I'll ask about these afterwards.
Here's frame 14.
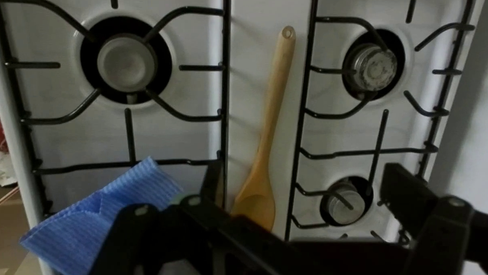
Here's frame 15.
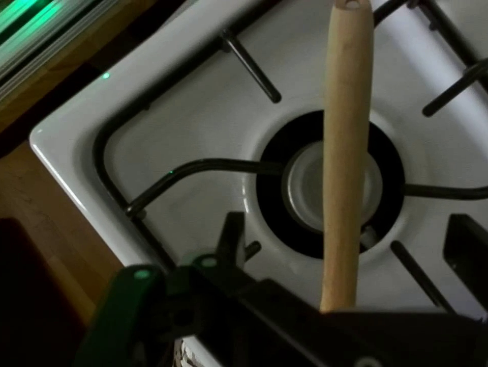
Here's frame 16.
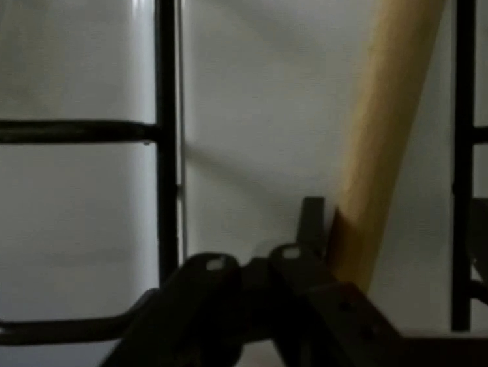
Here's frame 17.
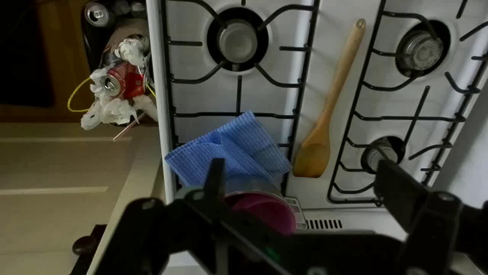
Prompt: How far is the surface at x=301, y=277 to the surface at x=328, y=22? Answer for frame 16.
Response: 9.6 centimetres.

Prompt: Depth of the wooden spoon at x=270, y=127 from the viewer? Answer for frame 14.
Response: 39.0 centimetres.

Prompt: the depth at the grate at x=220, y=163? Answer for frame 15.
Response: 20.3 centimetres.

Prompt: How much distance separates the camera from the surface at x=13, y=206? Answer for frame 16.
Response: 19.4 centimetres.

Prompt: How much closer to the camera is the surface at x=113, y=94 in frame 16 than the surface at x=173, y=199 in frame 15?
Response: 5.9 centimetres.

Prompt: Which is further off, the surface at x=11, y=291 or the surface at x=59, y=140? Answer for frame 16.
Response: The surface at x=11, y=291.

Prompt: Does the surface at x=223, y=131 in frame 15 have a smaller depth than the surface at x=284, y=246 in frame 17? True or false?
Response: False.

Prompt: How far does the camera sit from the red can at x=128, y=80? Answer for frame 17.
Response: 67.1 centimetres.

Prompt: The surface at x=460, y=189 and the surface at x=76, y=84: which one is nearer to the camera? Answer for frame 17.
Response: The surface at x=460, y=189.

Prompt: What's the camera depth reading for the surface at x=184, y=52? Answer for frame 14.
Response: 36.3 centimetres.

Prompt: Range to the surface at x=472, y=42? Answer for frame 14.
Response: 43.9 centimetres.

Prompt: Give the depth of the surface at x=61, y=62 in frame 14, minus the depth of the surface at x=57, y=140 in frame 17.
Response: -94.0 centimetres.

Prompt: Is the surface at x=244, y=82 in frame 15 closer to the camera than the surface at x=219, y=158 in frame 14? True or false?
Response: True.

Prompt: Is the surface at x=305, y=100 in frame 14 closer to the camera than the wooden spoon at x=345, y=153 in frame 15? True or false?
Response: False.

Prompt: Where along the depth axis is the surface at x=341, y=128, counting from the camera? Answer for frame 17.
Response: 54.3 centimetres.

